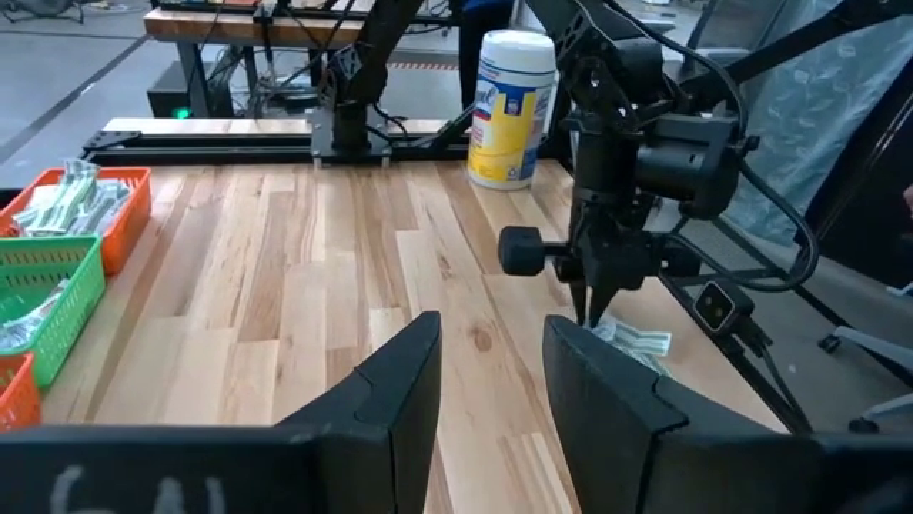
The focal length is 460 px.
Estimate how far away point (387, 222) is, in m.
0.623
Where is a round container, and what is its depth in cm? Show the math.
Position in the image: (518, 52)
Edges: (502, 189), (522, 32)
Size in the image = sqrt((522 - 502)**2 + (189 - 32)**2) = 158 px
Real size ~ 21.8 cm
Depth = focal length * real size / size in the image = 460 * 21.8 / 158 = 63.5 cm
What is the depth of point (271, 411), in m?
0.382
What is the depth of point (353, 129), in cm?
72.4
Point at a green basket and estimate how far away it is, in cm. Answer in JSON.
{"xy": [43, 261], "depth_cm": 44.5}
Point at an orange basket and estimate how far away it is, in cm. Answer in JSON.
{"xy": [121, 234], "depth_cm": 49.5}
